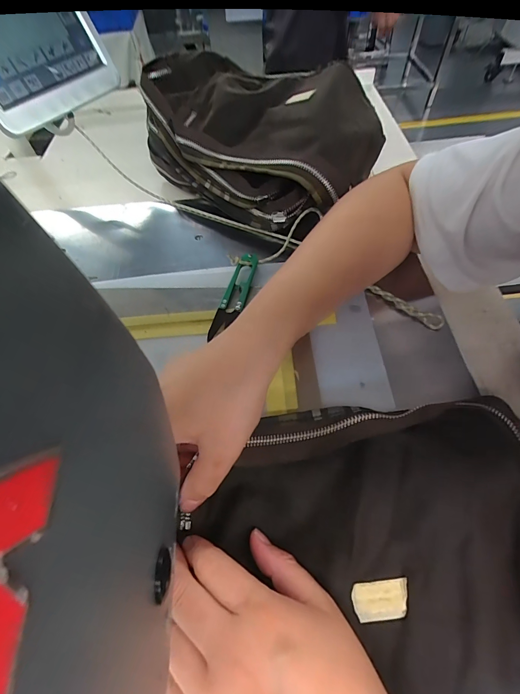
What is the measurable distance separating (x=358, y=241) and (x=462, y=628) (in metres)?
0.25

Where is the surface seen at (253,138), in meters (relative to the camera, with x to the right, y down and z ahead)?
(-0.007, -0.224, 0.361)

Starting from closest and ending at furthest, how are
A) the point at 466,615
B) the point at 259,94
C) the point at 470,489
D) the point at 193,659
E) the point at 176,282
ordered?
1. the point at 193,659
2. the point at 466,615
3. the point at 470,489
4. the point at 176,282
5. the point at 259,94

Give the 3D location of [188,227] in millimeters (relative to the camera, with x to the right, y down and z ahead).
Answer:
(-81, -135, 380)

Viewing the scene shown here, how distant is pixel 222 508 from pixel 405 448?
0.13m

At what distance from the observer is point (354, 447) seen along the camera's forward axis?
0.726ft

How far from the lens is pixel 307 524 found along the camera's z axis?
21.5 cm

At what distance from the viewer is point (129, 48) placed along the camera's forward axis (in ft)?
5.17

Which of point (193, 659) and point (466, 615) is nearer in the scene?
point (193, 659)

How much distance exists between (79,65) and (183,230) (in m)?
0.21

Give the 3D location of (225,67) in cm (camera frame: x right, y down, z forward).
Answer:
(-4.1, -33.3, 40.1)

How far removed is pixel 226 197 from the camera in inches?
14.11

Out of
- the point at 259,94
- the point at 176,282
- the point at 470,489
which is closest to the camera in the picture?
the point at 470,489

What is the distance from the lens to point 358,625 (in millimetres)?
188

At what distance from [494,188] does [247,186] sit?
206 mm

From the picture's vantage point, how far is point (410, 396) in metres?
0.43

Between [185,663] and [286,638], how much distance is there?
0.05 m

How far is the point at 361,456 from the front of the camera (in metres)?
0.22

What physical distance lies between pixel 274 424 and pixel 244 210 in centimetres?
23.5

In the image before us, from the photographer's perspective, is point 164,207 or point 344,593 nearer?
point 344,593

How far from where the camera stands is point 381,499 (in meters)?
0.21

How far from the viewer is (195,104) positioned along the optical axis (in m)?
0.39

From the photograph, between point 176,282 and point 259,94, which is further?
point 259,94
